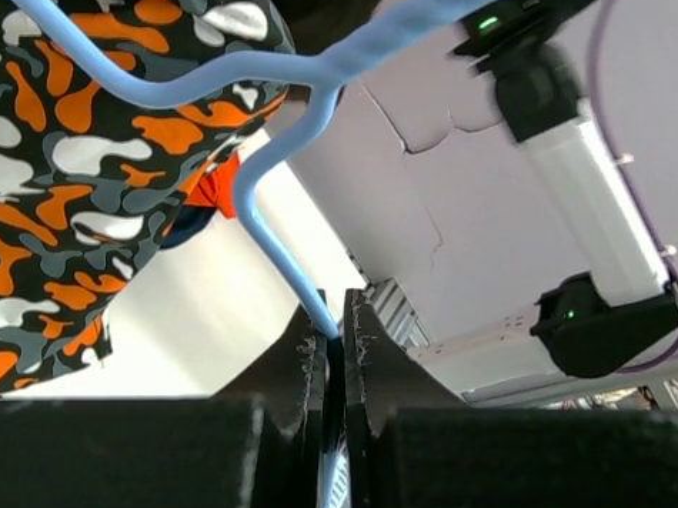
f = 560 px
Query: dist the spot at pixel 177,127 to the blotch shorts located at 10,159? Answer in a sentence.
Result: The distance is about 11.9 centimetres.
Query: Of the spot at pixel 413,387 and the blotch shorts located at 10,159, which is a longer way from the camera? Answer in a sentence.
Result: The blotch shorts located at 10,159 sits farther back.
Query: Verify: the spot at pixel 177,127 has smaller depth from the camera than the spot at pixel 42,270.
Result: yes
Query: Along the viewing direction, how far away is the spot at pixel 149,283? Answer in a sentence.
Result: The spot at pixel 149,283 sits about 64.6 centimetres away.
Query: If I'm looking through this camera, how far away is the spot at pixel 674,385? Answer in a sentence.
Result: I'd say 101.4 centimetres.
